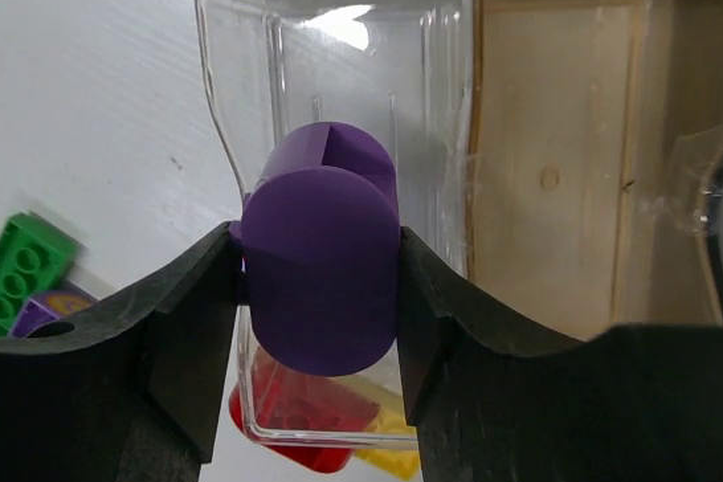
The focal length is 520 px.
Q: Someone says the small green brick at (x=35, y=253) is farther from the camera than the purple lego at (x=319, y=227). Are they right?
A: yes
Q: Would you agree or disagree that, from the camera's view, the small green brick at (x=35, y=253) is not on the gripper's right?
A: agree
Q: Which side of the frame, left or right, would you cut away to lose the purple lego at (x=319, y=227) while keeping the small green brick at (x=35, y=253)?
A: right
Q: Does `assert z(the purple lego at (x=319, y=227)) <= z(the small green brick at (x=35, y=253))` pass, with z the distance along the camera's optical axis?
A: yes
